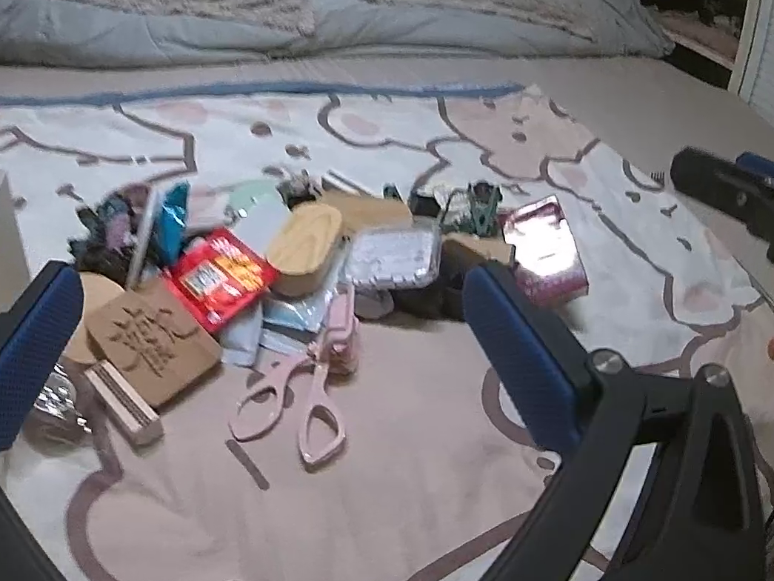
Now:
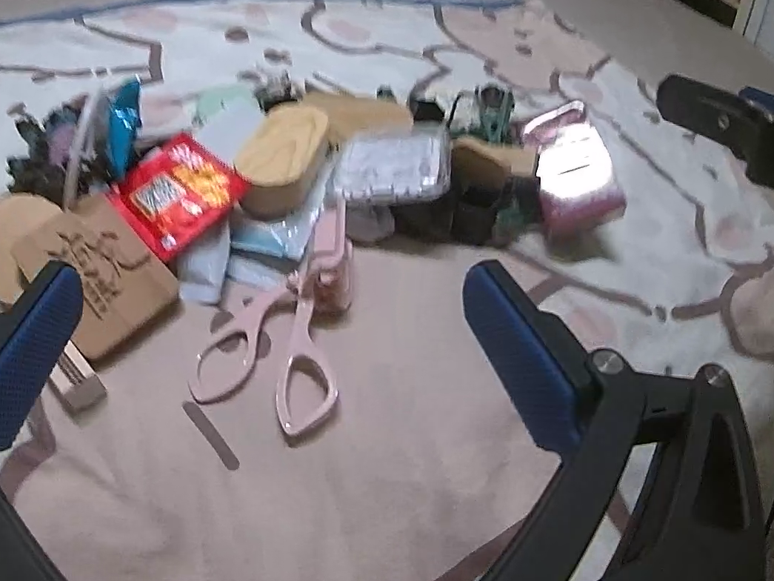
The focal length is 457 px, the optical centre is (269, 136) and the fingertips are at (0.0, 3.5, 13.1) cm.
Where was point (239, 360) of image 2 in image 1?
[269, 409]
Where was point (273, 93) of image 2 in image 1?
[294, 189]
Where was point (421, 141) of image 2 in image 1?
[418, 235]
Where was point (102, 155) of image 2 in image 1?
[155, 244]
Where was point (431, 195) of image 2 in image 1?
[423, 282]
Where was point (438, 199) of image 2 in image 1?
[428, 286]
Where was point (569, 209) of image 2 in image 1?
[541, 288]
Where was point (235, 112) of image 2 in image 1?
[264, 207]
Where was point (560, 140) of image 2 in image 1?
[535, 231]
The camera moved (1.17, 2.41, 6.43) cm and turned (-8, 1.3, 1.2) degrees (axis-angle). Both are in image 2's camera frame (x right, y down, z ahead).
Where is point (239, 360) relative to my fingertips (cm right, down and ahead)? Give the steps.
Same point in image 1: (269, 409)
Lens distortion: too large to triangulate
Depth by eye ~ 19.6 cm
Right of the camera ~ -1.4 cm
Down from the camera ~ 10.5 cm
From the fingertips = (right, down, depth) - fingertips = (-1.4, 10.5, 19.6) - (0.0, 3.5, 13.1) = (-1.4, 7.0, 6.5) cm
Between the fingers? no
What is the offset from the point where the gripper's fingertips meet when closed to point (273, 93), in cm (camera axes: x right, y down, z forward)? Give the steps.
Same point in image 1: (294, 189)
Lens distortion: small
Corrected for the turn = (294, 189) rotated by (8, -1.3, -1.2) degrees = (284, 125)
Parallax in y = 125 - 93 = 32 px
Pixels from centre = 125 - 136 = -11 px
Depth = (focal length * move down - pixels from centre * move ahead) / parallax = (457 * 2.41 - (-11) * 6.43) / 32 = (1101.37 - (-70.73)) / 32 = 1172.1 / 32 = 36.6 cm
Right of the camera = (x - centre x) * depth / focal length = (273 - 269) * 36.6 / 457 = 0.3 cm
Down from the camera = (y - centre y) * depth / focal length = (93 - 136) * 36.6 / 457 = -3.4 cm
From the fingertips = (right, down, depth) - fingertips = (0.3, -3.4, 36.6) - (0.0, 3.5, 13.1) = (0.3, -6.9, 23.5) cm
Between the fingers? no
